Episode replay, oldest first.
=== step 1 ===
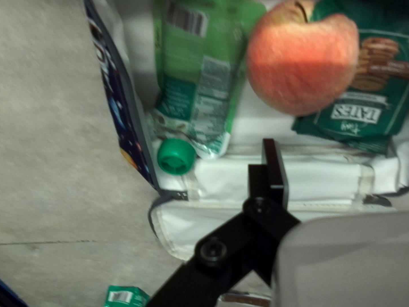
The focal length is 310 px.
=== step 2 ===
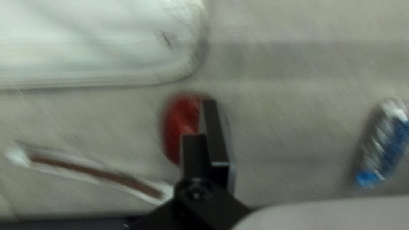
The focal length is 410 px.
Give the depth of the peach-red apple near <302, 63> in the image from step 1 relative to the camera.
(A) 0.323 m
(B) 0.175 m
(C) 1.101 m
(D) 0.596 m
(B) 0.175 m
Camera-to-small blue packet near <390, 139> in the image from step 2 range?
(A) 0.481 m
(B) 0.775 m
(A) 0.481 m
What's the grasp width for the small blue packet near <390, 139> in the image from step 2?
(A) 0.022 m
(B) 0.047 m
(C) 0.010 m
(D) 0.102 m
(B) 0.047 m
